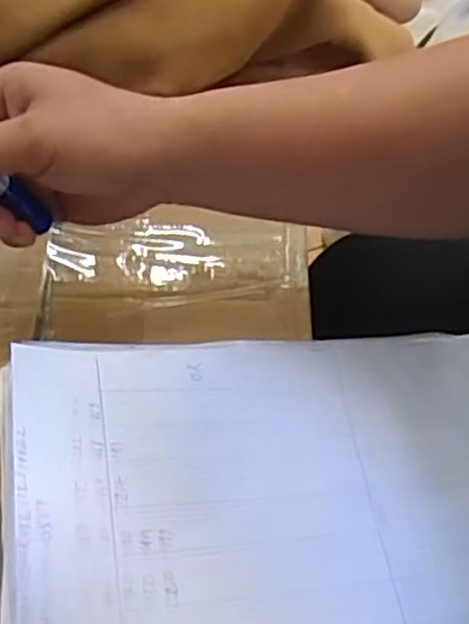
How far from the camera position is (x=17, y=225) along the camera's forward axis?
1.193 ft

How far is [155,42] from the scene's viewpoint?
0.437 metres

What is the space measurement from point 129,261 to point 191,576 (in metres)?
0.204

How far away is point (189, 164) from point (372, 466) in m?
0.183

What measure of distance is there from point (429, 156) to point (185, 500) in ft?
0.663

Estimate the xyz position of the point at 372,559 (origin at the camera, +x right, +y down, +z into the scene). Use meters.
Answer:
(0.068, 0.123, 0.344)

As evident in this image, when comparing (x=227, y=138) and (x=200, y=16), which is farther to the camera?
(x=200, y=16)

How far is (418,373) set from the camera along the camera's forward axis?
414 millimetres

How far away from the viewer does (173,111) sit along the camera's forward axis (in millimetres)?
341

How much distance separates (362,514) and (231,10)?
0.322 metres

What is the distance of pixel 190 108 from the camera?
1.124 ft

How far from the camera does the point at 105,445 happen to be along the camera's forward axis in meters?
0.337

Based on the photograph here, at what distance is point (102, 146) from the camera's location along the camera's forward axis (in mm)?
331

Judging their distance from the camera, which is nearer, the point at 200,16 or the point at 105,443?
the point at 105,443

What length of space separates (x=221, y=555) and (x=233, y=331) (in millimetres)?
140

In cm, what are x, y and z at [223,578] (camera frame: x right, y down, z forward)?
(-0.5, 12.6, 32.3)

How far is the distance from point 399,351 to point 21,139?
0.239 metres

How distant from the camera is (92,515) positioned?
319 mm

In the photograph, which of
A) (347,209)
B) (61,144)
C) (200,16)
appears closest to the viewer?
(61,144)

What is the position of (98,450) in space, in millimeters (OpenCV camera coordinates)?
(-66, 68, 335)

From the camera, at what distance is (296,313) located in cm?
43.0

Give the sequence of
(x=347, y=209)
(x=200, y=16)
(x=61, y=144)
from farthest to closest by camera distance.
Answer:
(x=200, y=16) > (x=347, y=209) > (x=61, y=144)
